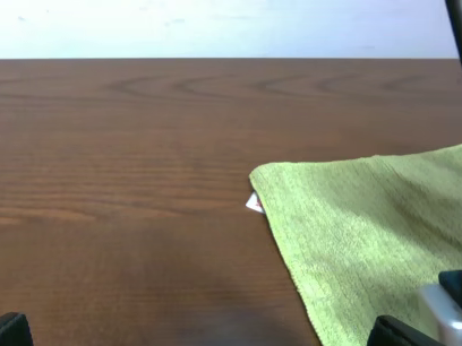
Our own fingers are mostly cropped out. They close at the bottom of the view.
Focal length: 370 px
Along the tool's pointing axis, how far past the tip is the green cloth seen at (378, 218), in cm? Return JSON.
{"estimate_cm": 22.4}

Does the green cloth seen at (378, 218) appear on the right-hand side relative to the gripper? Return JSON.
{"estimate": true}

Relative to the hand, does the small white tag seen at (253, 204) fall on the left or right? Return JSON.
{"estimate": "right"}

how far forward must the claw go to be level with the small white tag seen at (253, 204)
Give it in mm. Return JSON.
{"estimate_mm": 236}

